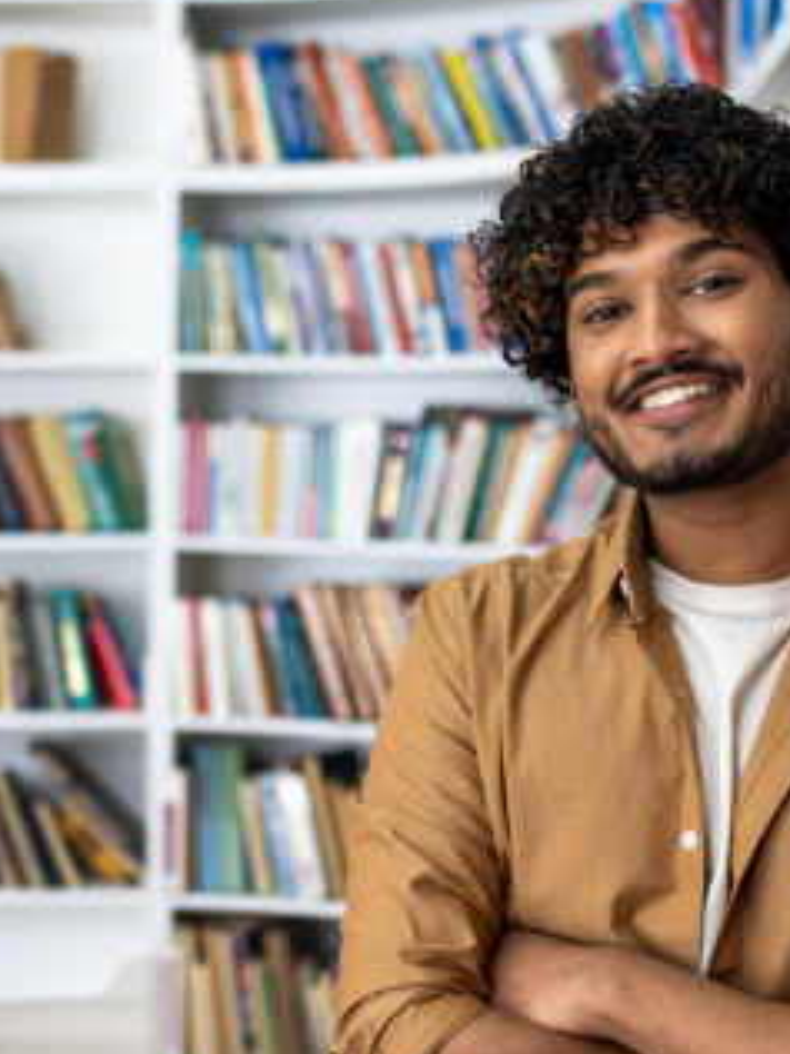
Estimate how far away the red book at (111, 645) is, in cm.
303.5
